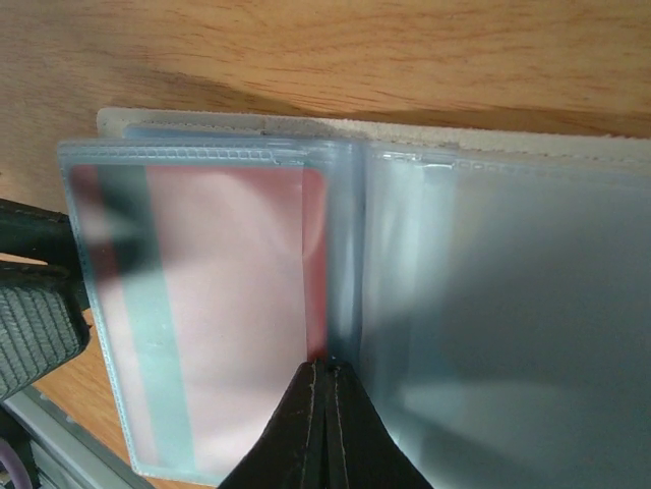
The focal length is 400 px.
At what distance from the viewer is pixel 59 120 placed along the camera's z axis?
0.132 m

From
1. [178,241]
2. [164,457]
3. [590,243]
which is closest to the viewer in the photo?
[590,243]

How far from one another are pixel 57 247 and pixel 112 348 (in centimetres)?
3.2

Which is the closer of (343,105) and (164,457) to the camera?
(343,105)

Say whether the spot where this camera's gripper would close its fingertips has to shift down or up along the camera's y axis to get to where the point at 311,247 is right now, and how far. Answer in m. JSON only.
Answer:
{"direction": "up", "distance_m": 0.033}

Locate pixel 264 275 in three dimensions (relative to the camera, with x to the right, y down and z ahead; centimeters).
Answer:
(-1.3, 0.8, 8.9)

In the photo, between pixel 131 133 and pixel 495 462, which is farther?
pixel 131 133

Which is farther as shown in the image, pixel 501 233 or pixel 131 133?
pixel 131 133

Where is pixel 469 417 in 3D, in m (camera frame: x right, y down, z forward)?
(0.030, 0.036, 0.081)

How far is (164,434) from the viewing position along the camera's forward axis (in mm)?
121

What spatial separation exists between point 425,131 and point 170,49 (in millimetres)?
67

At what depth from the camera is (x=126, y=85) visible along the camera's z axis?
0.109m

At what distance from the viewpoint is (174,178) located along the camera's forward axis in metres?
0.086

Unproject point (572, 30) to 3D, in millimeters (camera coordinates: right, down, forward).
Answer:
(36, -30, 56)

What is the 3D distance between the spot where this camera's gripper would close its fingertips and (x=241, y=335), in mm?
23

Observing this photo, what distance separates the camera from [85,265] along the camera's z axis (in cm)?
9.9

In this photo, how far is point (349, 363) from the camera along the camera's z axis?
90 millimetres

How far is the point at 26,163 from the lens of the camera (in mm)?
152

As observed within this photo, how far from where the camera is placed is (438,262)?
7.4 cm

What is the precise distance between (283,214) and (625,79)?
0.196 feet

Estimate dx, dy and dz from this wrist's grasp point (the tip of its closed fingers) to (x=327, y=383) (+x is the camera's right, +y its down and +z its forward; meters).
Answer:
(0.000, -0.005, -0.013)

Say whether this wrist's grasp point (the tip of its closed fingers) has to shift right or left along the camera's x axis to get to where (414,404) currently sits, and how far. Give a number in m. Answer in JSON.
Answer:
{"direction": "right", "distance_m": 0.019}

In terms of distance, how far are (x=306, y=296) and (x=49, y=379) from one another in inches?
7.72

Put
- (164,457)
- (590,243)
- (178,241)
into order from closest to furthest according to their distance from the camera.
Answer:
(590,243), (178,241), (164,457)

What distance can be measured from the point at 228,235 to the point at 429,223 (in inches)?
1.71

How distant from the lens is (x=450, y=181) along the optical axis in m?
0.069
